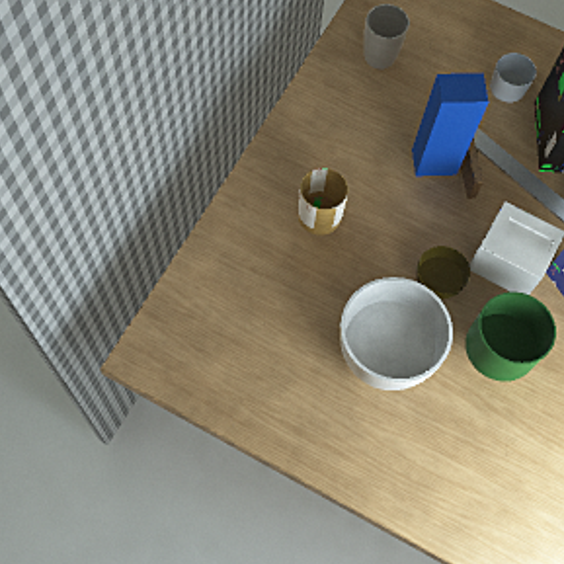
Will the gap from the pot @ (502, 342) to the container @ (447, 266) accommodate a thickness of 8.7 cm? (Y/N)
N
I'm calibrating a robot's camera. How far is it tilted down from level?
66 deg
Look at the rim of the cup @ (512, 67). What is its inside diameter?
5.9 cm
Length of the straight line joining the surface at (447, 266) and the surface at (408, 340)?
13.1 cm
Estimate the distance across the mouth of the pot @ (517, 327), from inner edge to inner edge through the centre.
9.6 cm
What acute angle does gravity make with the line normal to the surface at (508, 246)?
0 deg
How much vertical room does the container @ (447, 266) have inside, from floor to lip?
2.6 cm
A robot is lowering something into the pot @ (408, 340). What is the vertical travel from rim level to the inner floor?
5.7 cm
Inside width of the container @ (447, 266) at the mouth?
7.1 cm
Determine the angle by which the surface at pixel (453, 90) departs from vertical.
90 deg
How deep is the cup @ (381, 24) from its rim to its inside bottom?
7.4 cm
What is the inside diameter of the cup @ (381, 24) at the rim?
6.0 cm
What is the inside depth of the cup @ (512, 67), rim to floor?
3.9 cm
